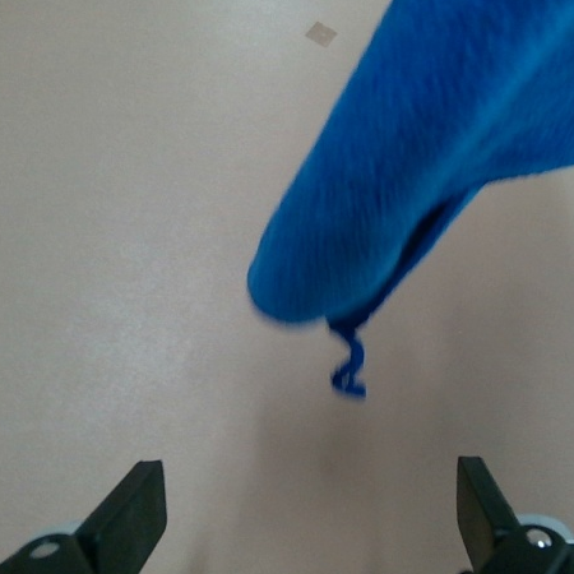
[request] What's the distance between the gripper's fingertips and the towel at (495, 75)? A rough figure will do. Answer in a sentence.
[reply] The distance from the fingertips to the towel at (495, 75) is 13 cm.
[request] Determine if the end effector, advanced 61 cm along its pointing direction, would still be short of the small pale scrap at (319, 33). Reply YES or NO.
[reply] NO
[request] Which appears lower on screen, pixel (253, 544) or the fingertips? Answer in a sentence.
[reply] In the image, pixel (253, 544) appears lower than the fingertips.
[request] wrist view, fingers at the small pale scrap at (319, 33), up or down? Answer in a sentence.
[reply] The gripper, to aim squarely at the small pale scrap at (319, 33), must move in the image up.
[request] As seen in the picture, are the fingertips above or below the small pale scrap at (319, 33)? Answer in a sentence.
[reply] In the picture, the fingertips are below the small pale scrap at (319, 33).
